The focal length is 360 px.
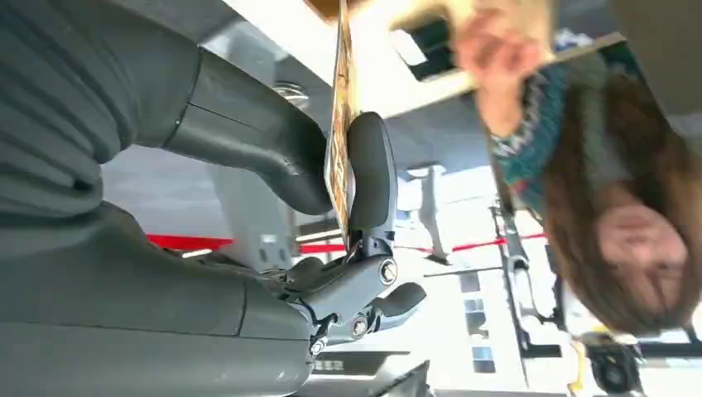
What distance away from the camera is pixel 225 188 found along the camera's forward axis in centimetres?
135.8

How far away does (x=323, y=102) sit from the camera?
2.181 metres

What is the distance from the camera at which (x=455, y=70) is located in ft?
1.758

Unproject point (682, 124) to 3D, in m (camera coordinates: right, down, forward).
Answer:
(0.168, -0.039, 0.180)

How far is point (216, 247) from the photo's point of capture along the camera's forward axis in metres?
1.339

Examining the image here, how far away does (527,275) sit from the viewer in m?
1.841

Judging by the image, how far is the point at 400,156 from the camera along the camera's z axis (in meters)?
3.386

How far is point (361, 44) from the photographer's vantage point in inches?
18.23

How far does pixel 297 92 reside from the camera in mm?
2008

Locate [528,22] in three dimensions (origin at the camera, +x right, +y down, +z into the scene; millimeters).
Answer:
(222, -224, 446)

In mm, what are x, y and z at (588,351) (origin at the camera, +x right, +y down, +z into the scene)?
(1130, 722, 1693)

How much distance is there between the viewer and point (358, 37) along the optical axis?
45.1 centimetres
